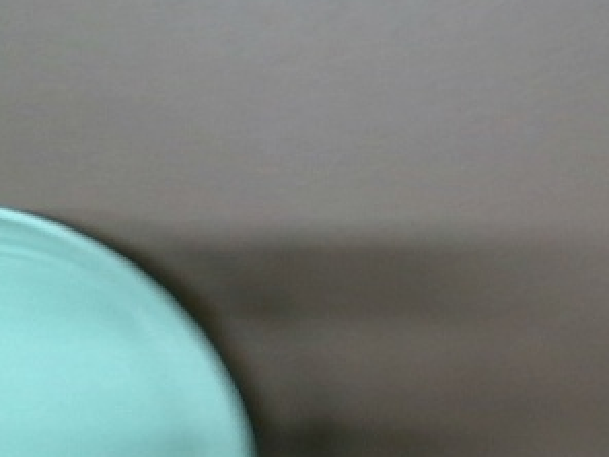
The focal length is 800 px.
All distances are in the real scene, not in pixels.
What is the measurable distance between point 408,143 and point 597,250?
0.08m

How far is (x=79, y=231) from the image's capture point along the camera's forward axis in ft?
0.94

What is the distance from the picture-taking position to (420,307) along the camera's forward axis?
0.28 meters

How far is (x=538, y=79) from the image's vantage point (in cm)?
27.3

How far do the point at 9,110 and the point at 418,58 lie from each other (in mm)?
142

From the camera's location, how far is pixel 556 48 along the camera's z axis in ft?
0.89

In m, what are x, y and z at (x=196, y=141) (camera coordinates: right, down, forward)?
(-0.037, -0.030, 0.282)

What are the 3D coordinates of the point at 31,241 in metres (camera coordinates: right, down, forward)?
(-0.091, 0.005, 0.276)

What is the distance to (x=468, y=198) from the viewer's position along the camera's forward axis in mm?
279

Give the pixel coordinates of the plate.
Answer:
(186,396)

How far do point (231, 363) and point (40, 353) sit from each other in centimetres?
6.8

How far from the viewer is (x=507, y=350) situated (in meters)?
0.29

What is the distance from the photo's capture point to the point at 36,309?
288 millimetres

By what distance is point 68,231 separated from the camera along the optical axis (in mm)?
266

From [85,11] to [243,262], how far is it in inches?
3.95
